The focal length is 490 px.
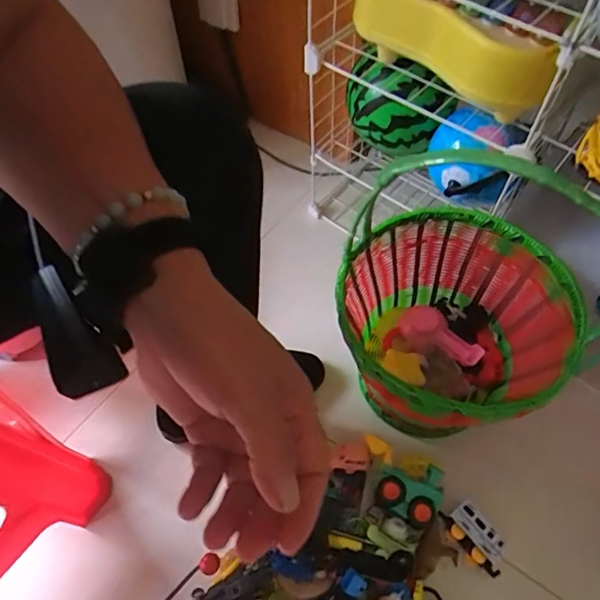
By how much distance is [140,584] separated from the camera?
2.021 feet

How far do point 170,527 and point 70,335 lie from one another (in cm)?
47.1

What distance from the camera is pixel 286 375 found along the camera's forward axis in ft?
0.78

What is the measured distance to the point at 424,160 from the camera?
0.45 m

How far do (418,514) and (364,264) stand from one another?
311mm

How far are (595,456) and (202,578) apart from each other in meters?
0.54

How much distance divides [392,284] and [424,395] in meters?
0.27

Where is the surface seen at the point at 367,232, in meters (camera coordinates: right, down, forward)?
(0.085, -0.085, 0.608)

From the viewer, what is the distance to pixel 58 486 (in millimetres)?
587

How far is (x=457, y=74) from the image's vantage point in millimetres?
555

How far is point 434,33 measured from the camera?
21.46 inches

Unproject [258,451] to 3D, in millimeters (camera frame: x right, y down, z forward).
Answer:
(-17, 64, 213)

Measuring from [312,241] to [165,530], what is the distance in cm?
54.6

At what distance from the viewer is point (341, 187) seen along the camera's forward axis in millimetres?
983

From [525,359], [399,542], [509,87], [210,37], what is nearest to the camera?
[509,87]

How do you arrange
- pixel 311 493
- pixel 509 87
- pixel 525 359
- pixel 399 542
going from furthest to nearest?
pixel 525 359 > pixel 399 542 > pixel 509 87 > pixel 311 493

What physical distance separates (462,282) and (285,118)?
55.6 centimetres

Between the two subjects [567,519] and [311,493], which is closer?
[311,493]

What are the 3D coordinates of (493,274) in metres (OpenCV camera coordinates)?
(0.276, -0.036, 0.682)

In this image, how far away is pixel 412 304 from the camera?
2.469 ft

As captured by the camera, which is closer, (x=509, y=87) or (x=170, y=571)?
(x=509, y=87)

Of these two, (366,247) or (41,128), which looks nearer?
(41,128)

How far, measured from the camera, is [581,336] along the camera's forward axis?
535 mm
